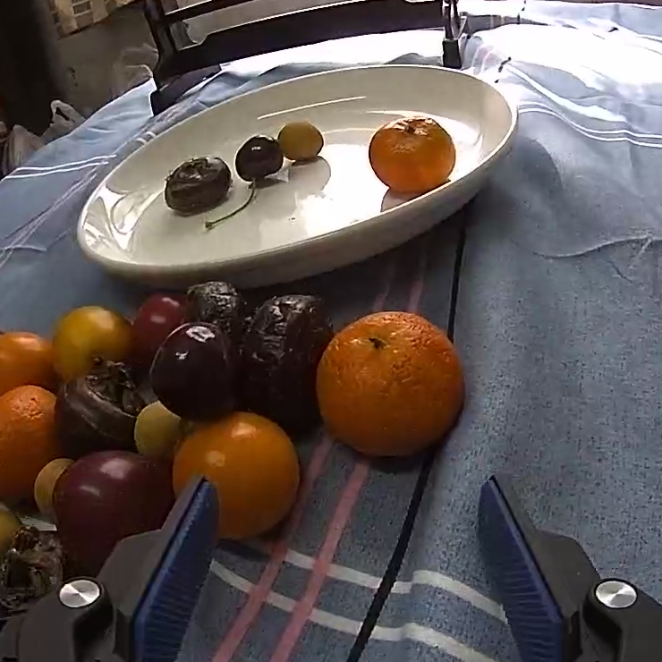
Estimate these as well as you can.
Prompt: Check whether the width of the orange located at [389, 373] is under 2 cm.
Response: No.

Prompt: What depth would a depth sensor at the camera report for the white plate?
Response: 27.6 cm.

